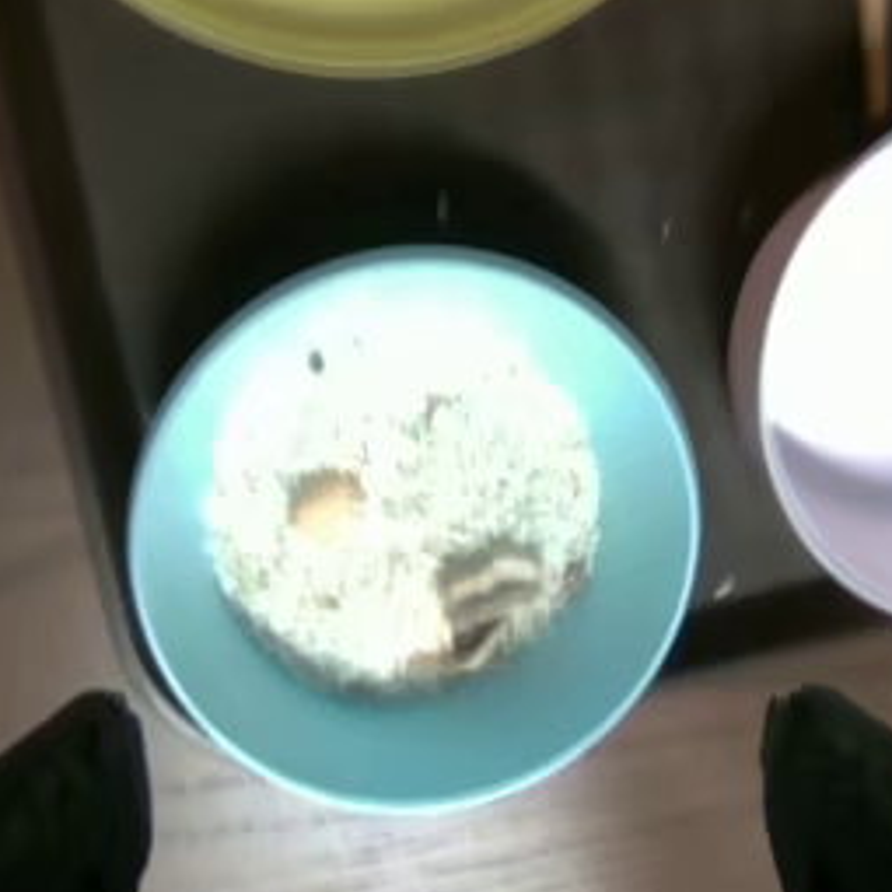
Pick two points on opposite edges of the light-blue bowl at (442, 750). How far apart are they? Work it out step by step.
Actual span ≈ 12.2 cm
Edges: (131, 529), (697, 529)
Span in pixels = 697 - 131 = 566 px
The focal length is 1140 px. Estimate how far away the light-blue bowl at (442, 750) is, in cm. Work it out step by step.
Distance = focal length · actual span / span in pixels = 1140 · 12.2 / 566 = 24.6 cm
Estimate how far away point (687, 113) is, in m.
0.280
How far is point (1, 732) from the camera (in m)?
0.275
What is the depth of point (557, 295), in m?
0.238
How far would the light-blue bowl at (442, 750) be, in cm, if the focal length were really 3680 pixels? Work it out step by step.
Distance = focal length · actual span / span in pixels = 3680 · 12.2 / 566 = 79.3 cm
